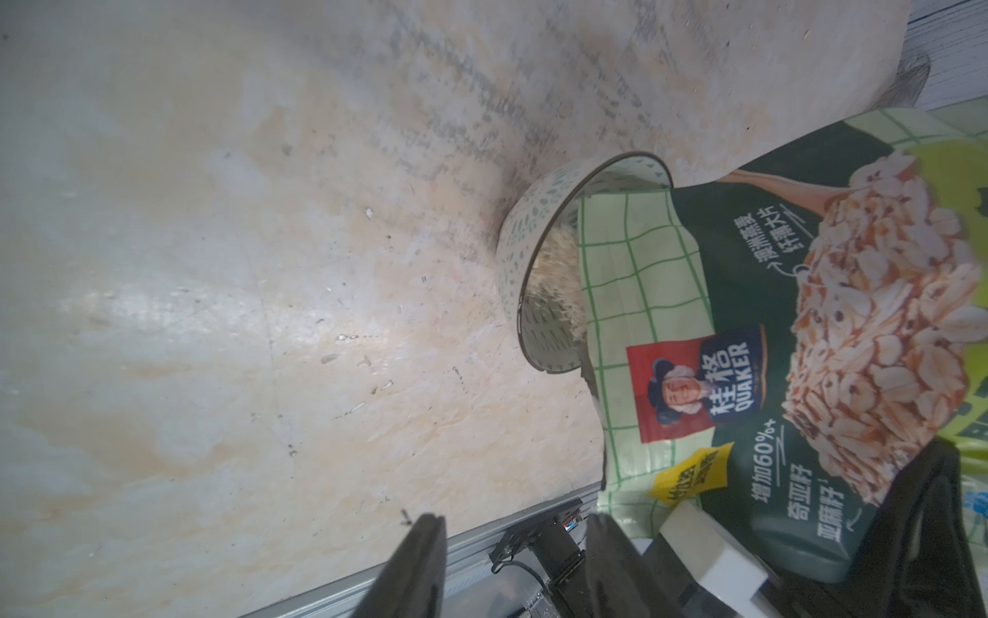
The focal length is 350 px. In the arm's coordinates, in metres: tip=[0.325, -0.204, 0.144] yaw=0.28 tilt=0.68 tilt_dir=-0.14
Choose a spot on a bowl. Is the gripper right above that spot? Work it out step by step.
Bowl: at (526, 229)
Going straight down, the gripper lands at: (351, 287)
Offset right in the picture ≈ 0.067 m
Offset up in the picture ≈ 0.031 m
Picture right, in the arm's axes = (cos(yaw), sin(yaw)) = (cos(0.28), sin(0.28)) = (0.961, 0.276)
Picture up, in the arm's axes = (-sin(yaw), cos(yaw)) = (-0.276, 0.961)
Move = offset right × picture right + offset up × picture up = 0.067 × (0.961, 0.276) + 0.031 × (-0.276, 0.961) = (0.056, 0.048) m
New position = tip + move = (0.325, -0.204) + (0.056, 0.048) = (0.381, -0.156) m
Length of the move = √(0.056² + 0.048²) = 0.074 m
Lined up (within 0.02 m)? 0.074 ≥ 0.02, so no
